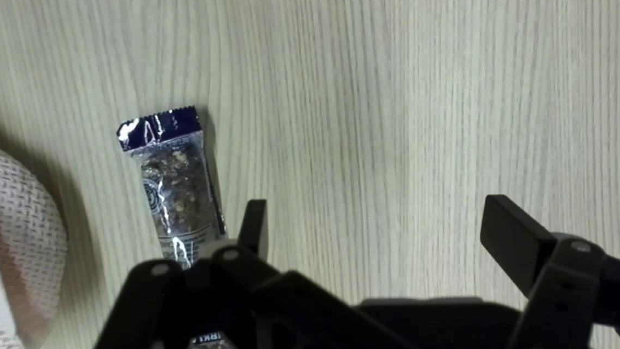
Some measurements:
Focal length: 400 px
What's the camera depth reading for the dark-blue snack bar seen at [178, 189]?
[1] 225mm
[2] 427mm
[3] 1535mm
[4] 809mm
-> 1
Please report the distance between the lens and the point at [459, 237].
[1] 144mm
[2] 249mm
[3] 48mm
[4] 83mm
-> 2
Is the point at [619, 43] in excess of 500mm from the lens?
[1] Yes
[2] No
-> 2
how far away is the point at [46, 246] from the camera in this shot
[1] 219mm
[2] 139mm
[3] 345mm
[4] 88mm
-> 1
What's the depth to the point at [313, 89]?
[1] 234mm
[2] 454mm
-> 1
i need the depth for the point at [203, 103]
[1] 131mm
[2] 236mm
-> 2
